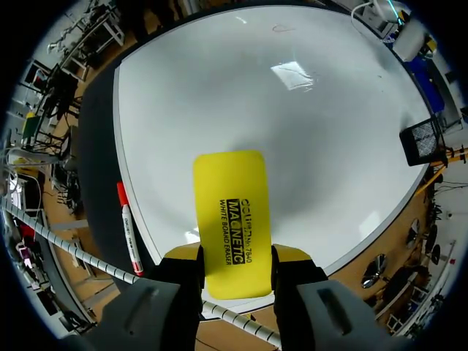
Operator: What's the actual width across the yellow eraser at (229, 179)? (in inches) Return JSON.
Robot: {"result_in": 1.8}
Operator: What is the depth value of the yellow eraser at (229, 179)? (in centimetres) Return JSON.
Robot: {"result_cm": 9.8}
